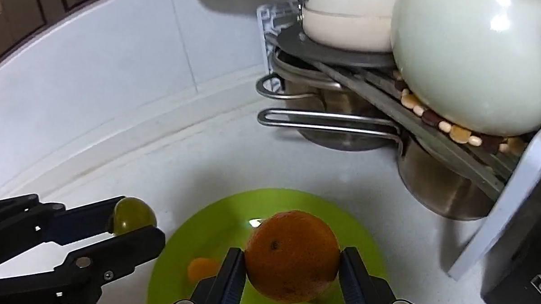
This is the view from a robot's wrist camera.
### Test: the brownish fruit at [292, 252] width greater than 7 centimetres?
Nope.

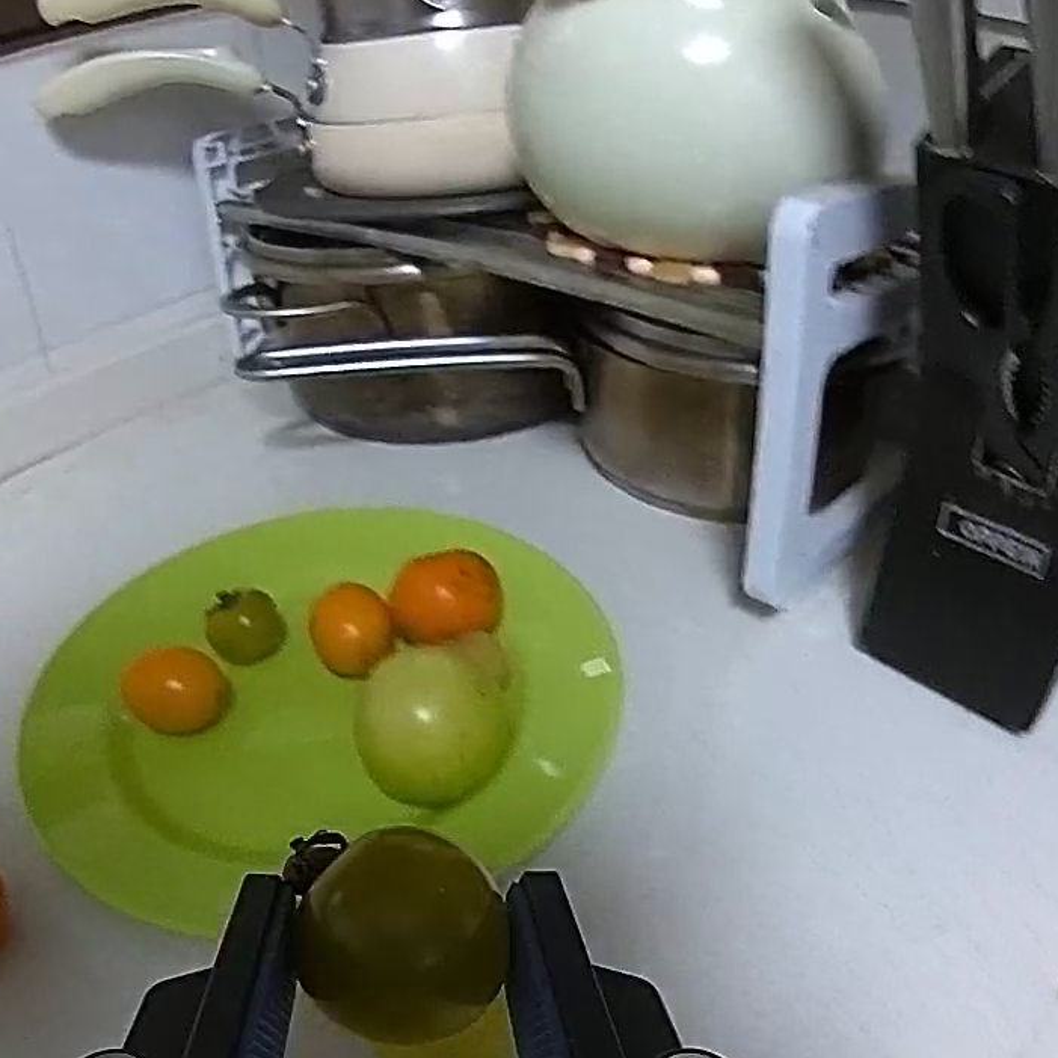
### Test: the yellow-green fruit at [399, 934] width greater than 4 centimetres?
Nope.

